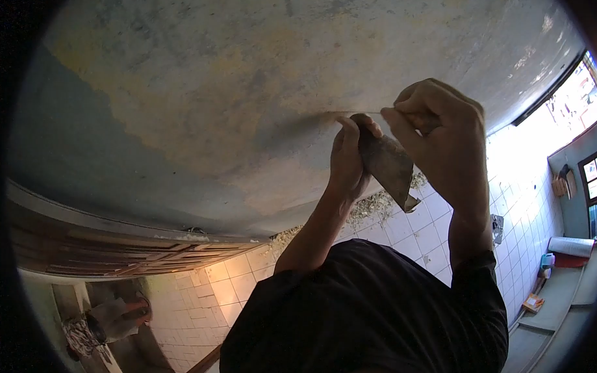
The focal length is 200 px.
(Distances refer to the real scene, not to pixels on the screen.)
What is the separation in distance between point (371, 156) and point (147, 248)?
662 mm

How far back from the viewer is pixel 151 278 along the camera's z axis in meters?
1.520

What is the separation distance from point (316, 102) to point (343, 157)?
89 millimetres

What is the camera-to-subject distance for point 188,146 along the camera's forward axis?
0.226m

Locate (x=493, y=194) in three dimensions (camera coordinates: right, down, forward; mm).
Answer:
(1984, 97, 1308)

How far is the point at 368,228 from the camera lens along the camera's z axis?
143.9 cm

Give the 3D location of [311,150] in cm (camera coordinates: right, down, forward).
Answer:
(2.4, -6.9, 38.0)

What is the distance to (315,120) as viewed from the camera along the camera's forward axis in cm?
29.0

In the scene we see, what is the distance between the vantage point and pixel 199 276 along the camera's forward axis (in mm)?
1484

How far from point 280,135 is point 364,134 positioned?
125 millimetres

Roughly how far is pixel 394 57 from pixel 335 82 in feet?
0.296

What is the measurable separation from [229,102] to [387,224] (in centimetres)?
148.8

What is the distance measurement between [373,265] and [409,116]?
27.8 cm

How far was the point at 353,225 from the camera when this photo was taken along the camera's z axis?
1.451m

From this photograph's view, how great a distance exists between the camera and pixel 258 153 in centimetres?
31.7

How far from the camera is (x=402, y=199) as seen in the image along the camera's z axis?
0.227 meters

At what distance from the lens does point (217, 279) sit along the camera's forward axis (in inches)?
56.92

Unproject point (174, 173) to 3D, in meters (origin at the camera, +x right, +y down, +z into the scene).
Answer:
(-0.189, -0.019, 0.260)
